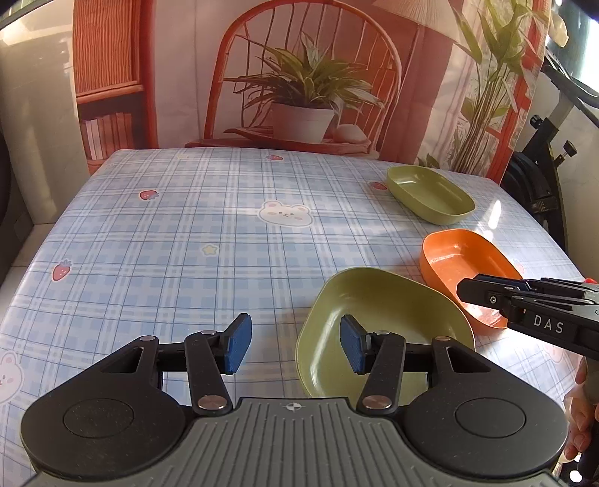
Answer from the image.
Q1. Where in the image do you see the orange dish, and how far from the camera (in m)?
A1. (x=468, y=262), 0.330 m

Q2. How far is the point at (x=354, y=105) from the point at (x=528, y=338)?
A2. Between the point at (x=354, y=105) and the point at (x=528, y=338), the distance is 0.571 m.

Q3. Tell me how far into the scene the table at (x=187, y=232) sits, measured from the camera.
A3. The distance between the lens and the table at (x=187, y=232) is 0.303 m.

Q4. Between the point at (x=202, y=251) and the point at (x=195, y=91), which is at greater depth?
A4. Between the point at (x=202, y=251) and the point at (x=195, y=91), the object deeper in the scene is the point at (x=195, y=91).

